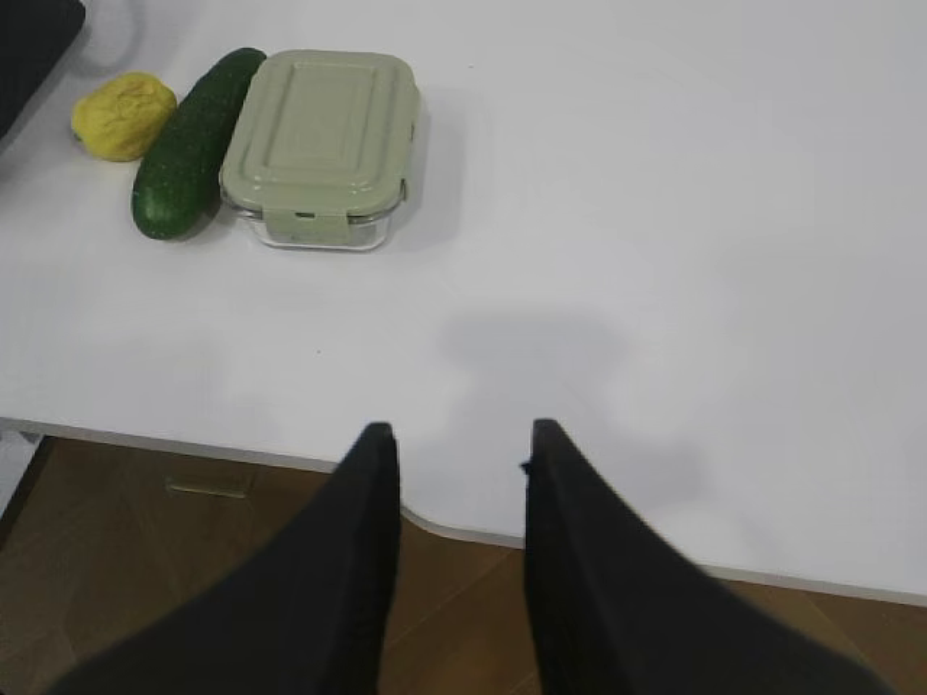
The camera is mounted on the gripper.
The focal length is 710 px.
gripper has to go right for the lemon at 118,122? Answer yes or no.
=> no
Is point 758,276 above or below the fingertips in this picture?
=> above
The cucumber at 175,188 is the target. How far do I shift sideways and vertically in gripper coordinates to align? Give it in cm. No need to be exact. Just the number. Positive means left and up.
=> [17, -3]
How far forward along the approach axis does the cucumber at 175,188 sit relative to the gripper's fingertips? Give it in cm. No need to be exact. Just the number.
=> 33
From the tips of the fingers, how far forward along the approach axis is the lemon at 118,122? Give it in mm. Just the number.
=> 388
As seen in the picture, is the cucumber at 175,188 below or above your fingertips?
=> above
